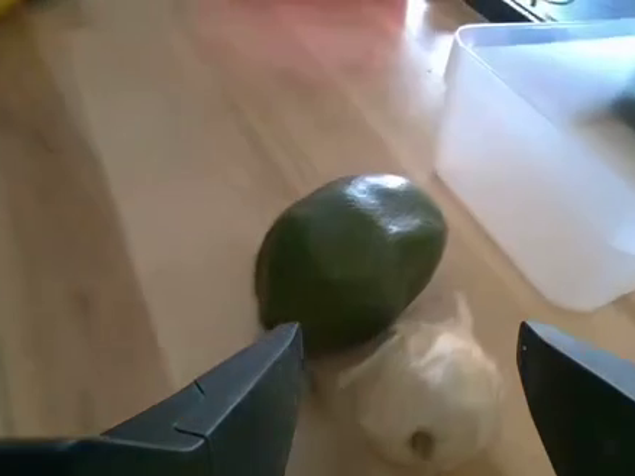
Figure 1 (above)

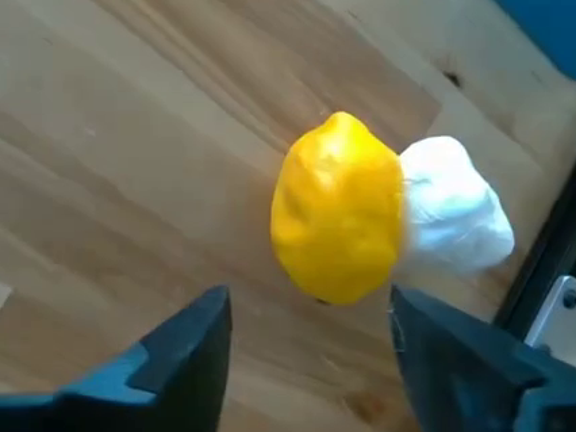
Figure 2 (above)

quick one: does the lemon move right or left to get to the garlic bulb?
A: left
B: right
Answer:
B: right
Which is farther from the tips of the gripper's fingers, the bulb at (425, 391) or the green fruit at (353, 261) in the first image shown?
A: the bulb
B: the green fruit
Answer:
B: the green fruit
